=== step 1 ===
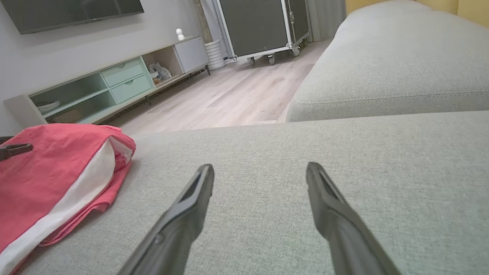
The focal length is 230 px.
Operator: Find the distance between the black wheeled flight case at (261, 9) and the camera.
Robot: ~2.38 meters
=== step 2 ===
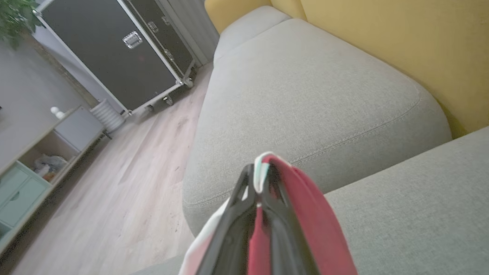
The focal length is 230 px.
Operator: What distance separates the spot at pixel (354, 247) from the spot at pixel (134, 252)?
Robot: ~1.05 meters
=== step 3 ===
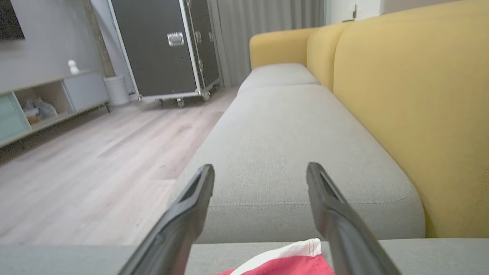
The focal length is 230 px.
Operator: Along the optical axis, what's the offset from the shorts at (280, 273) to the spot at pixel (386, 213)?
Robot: ~0.16 meters
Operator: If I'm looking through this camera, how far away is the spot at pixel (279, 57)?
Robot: ~2.48 meters
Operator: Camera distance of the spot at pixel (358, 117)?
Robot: ~0.88 meters
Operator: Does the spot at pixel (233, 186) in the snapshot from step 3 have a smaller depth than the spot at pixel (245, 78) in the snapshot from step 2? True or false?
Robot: true
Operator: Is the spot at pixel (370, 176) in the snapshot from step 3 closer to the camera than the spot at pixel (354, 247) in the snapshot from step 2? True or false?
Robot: false
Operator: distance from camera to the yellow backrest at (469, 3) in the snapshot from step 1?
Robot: ~0.91 meters
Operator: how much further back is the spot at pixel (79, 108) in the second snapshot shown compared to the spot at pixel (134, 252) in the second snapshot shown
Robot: ~1.55 meters
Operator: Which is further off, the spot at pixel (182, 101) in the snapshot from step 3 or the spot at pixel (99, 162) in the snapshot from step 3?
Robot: the spot at pixel (182, 101) in the snapshot from step 3
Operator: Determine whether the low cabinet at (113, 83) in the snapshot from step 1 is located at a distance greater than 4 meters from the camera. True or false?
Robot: false
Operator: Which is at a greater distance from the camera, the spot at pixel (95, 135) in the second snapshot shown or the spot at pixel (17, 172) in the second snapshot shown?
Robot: the spot at pixel (95, 135) in the second snapshot shown
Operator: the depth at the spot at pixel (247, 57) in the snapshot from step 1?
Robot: ~2.71 meters
